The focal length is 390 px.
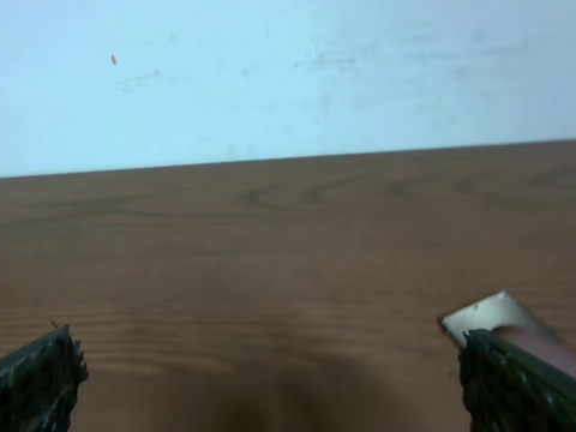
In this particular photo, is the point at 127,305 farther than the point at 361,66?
No

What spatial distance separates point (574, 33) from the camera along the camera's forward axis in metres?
0.524

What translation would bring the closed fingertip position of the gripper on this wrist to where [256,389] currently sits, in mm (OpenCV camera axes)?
(-19, 108, 223)

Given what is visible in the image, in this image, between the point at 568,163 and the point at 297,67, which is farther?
the point at 568,163

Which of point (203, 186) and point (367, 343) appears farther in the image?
point (203, 186)

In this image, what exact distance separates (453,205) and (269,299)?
0.880 feet

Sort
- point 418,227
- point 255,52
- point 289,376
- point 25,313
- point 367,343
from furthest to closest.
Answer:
1. point 255,52
2. point 418,227
3. point 25,313
4. point 367,343
5. point 289,376

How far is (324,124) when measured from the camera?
575mm

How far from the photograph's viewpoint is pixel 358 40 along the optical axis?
50.7 cm

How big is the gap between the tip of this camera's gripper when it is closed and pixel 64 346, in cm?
4.5

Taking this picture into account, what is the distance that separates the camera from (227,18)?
48.0 cm

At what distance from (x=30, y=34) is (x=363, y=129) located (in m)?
0.462

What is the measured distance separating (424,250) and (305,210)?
0.488 ft

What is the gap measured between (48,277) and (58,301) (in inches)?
1.70

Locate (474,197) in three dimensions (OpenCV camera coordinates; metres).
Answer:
(0.238, -0.024, 0.514)

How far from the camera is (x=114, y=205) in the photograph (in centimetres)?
51.9

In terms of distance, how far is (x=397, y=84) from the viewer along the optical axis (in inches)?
21.51

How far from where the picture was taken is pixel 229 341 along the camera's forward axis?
35.4cm

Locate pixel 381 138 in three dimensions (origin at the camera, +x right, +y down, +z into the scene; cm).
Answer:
(13.9, -11.6, 59.6)

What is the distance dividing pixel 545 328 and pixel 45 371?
400mm

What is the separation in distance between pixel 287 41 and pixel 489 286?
1.215ft

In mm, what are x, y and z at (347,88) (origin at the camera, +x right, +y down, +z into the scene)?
(81, -176, 544)

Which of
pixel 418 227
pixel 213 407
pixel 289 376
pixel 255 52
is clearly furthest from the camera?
pixel 255 52

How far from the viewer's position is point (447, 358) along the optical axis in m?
0.338

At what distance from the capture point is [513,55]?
535 mm

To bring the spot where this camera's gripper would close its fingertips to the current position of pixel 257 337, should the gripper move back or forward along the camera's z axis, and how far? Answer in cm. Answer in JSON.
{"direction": "forward", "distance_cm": 26.1}

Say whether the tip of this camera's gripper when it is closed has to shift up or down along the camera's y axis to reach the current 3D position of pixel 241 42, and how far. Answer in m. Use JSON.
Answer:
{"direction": "up", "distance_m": 0.257}
